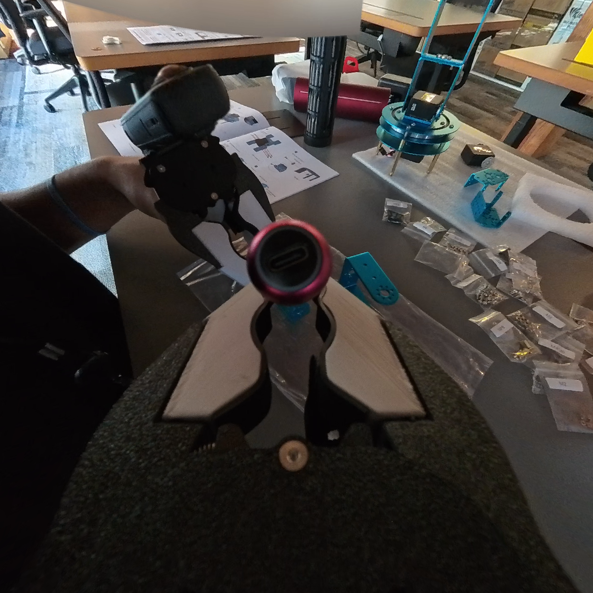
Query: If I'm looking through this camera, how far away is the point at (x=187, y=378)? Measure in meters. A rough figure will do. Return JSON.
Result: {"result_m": 0.07}
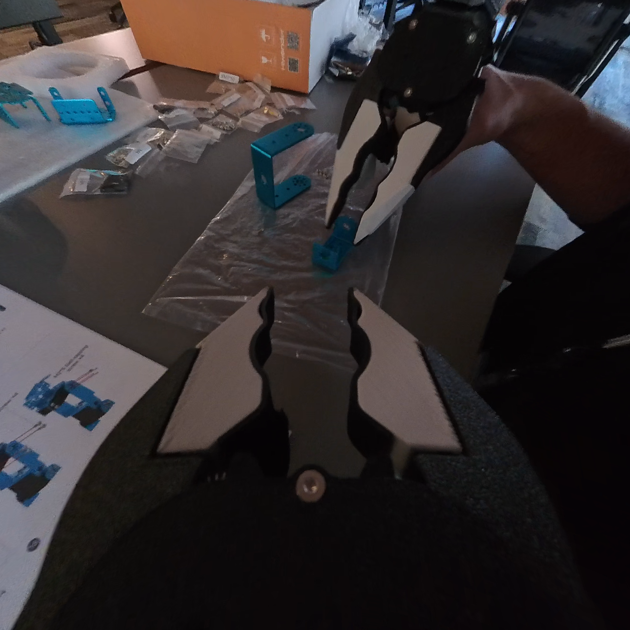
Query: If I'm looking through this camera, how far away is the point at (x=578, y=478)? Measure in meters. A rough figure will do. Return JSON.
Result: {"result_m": 0.16}
